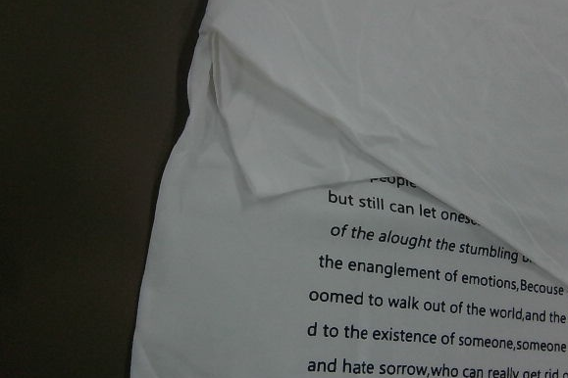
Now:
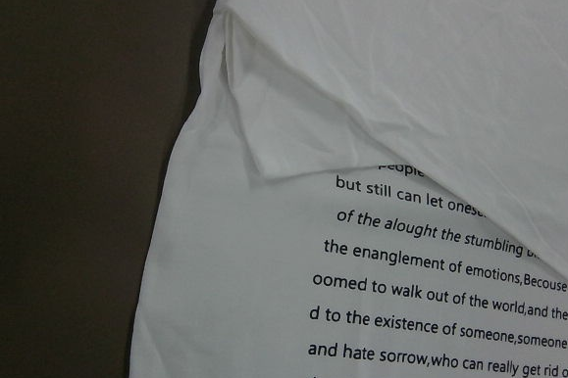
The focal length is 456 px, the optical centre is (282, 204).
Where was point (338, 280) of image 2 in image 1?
[335, 295]
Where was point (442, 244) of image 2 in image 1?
[437, 254]
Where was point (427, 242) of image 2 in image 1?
[422, 253]
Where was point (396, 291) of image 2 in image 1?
[393, 303]
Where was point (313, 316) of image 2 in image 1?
[311, 333]
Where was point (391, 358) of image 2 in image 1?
[391, 371]
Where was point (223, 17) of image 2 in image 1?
[208, 37]
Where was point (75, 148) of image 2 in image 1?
[65, 176]
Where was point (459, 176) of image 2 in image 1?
[451, 185]
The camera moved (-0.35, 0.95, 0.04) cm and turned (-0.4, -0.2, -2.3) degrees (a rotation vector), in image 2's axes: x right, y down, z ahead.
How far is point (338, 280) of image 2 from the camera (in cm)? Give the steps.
Match in image 1: (335, 295)
Lens distortion: small
With the camera's turn undone = (335, 295) rotated by (0.4, 0.2, 2.3) degrees = (333, 294)
Disparity in y = 294 − 280 = 14 px
Pixels from centre = 294 − 204 = 90 px
Depth = (focal length × move down − pixels from centre × move ahead) ÷ disparity = (456 × 0.95 − 90 × 0.04) ÷ 14 = (433.2 − 3.6) ÷ 14 = 429.6 ÷ 14 = 30.7 cm
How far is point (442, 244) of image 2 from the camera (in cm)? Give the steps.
Match in image 1: (437, 254)
Lens distortion: small
With the camera's turn undone = (437, 254) rotated by (0.4, 0.2, 2.3) degrees = (437, 257)
Disparity in y = 257 − 244 = 13 px
Pixels from centre = 257 − 204 = 53 px
Depth = (focal length × move down − pixels from centre × move ahead) ÷ disparity = (456 × 0.95 − 53 × 0.04) ÷ 13 = (433.2 − 2.12) ÷ 13 = 431.08 ÷ 13 = 33.2 cm
